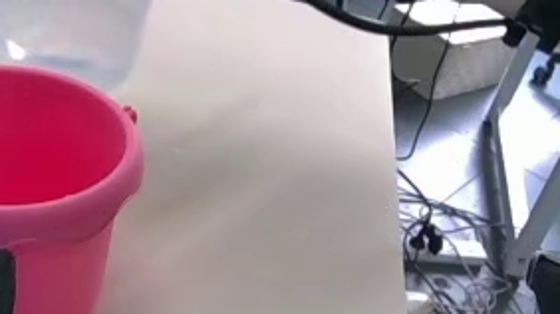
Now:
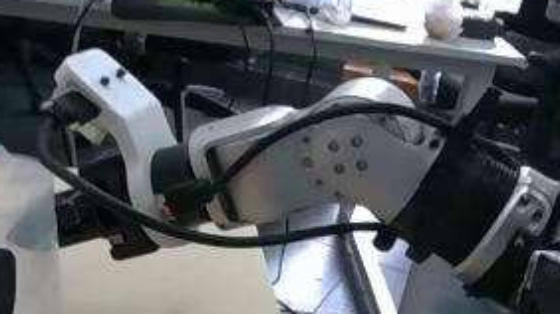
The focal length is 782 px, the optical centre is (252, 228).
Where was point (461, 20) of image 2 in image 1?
out of view
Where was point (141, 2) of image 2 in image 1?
out of view
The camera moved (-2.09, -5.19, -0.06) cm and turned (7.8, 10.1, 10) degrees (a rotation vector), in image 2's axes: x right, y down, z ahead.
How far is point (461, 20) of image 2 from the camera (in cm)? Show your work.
Match in image 1: out of view, so can't triangulate
Depth ≈ 116.8 cm
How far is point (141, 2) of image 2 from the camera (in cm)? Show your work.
Match in image 1: out of view, so can't triangulate
Depth ≈ 113.5 cm
